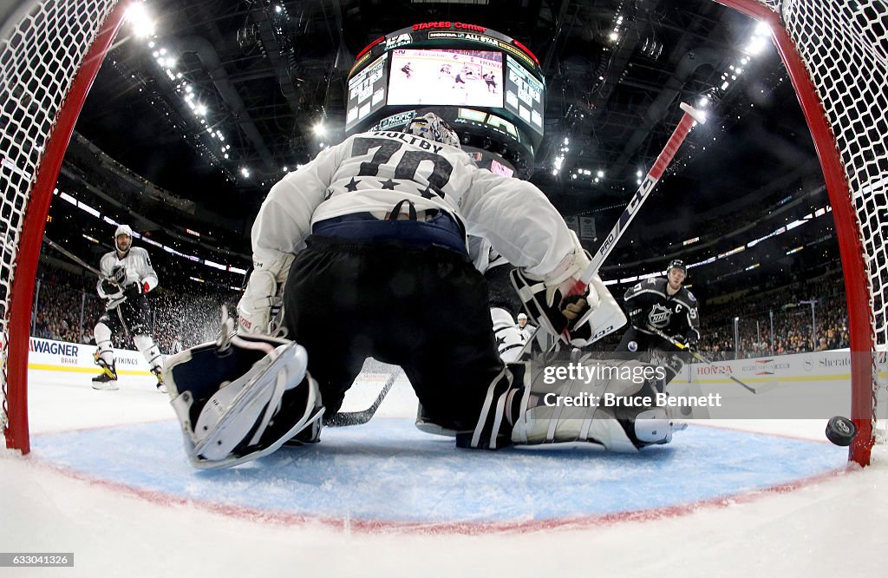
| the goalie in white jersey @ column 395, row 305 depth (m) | 1.71 |
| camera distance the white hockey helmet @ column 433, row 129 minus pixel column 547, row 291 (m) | 0.33 |
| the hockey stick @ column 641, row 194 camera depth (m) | 2.02 |
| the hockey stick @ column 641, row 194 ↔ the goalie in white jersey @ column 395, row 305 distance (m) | 0.92 |
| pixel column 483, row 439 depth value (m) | 1.95 |
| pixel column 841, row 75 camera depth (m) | 1.83 |
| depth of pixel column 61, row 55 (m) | 1.74 |
